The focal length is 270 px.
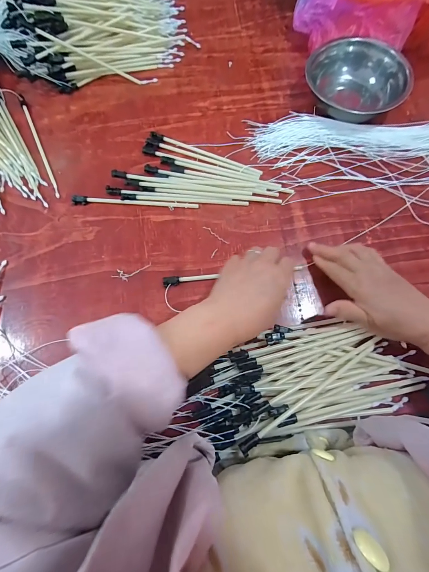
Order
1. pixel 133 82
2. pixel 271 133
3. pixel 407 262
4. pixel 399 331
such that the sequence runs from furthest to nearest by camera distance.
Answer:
pixel 133 82 → pixel 271 133 → pixel 407 262 → pixel 399 331

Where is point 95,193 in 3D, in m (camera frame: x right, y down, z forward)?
(-0.192, -0.150, 0.432)

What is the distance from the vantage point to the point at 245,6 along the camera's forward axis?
55.8 cm

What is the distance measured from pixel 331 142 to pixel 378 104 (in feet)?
0.411

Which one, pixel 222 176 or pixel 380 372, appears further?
pixel 222 176

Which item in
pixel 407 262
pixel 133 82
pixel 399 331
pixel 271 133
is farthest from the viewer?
pixel 133 82

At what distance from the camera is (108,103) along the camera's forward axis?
49.4cm

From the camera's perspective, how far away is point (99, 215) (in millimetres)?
424

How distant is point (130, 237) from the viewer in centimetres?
41.1

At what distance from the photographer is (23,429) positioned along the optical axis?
174 millimetres

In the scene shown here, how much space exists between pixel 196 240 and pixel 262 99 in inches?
11.85

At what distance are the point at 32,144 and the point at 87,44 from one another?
21.0 cm

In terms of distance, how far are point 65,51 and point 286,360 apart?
2.082 feet

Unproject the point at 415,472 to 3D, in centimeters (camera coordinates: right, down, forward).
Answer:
(15.5, 14.4, 20.6)

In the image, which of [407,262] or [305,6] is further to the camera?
[305,6]

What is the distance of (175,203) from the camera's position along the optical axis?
41.9cm

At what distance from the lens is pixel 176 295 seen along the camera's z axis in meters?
0.382

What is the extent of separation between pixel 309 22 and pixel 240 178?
34.2 centimetres

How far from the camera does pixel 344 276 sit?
1.104 feet

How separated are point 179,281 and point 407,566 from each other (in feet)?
1.075

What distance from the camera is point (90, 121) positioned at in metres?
0.483

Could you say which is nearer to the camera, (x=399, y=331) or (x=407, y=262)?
(x=399, y=331)

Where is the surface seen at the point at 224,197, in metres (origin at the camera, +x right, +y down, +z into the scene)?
(0.015, -0.142, 0.426)
